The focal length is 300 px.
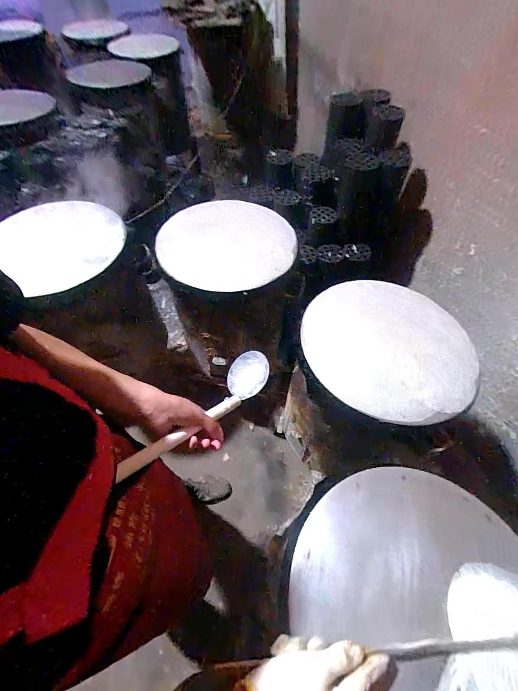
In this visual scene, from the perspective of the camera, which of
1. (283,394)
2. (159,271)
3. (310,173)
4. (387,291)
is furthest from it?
(283,394)

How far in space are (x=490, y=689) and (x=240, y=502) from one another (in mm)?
885

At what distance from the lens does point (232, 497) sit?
3.810 ft

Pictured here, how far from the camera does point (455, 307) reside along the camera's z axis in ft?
3.556

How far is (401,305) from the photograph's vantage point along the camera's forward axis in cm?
71.0

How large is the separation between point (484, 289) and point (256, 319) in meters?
0.771

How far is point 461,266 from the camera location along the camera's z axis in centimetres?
102.7

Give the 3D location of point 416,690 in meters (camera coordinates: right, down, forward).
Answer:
(0.191, 0.420, 0.365)

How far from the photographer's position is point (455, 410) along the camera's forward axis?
0.563 metres

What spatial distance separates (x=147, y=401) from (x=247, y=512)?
918 mm

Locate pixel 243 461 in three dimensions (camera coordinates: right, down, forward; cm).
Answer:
(-6.5, 48.8, 126.1)

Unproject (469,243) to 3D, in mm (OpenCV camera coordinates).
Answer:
(686, -331, 978)

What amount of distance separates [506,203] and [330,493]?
0.952 metres

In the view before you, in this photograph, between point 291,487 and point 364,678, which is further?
point 291,487

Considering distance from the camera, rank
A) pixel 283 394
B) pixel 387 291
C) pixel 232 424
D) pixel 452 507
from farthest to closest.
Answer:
1. pixel 232 424
2. pixel 283 394
3. pixel 387 291
4. pixel 452 507

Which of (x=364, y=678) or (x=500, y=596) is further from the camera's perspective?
(x=500, y=596)

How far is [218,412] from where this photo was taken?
1.652 ft

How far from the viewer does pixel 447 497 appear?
1.613ft

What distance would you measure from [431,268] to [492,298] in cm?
22.2

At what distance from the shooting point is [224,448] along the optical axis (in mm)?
1284

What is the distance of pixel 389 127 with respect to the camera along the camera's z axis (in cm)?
59.9

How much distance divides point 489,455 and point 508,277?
2.082 feet

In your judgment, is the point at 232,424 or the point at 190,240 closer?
the point at 190,240
